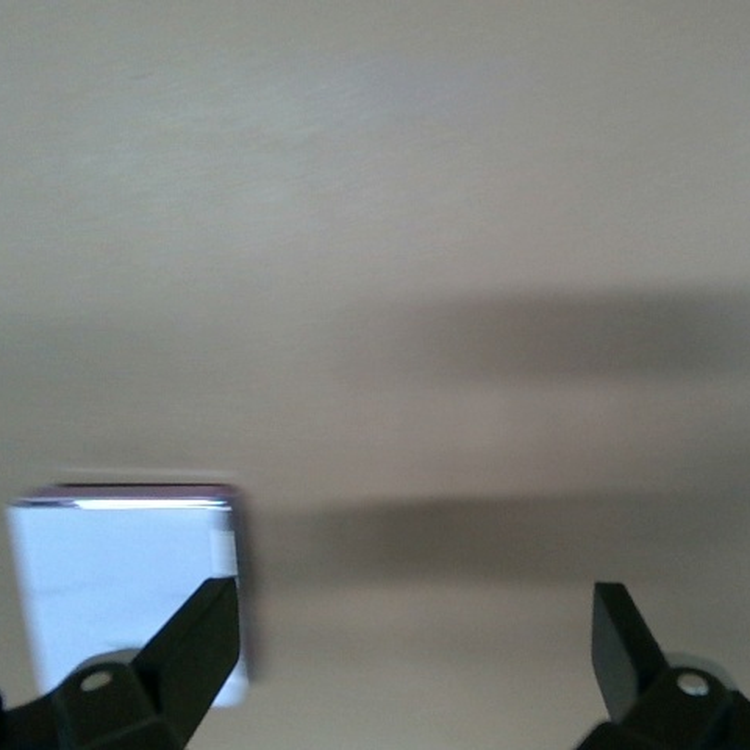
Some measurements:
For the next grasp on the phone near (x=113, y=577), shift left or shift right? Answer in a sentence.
The side of the gripper that the phone near (x=113, y=577) is on is the left.
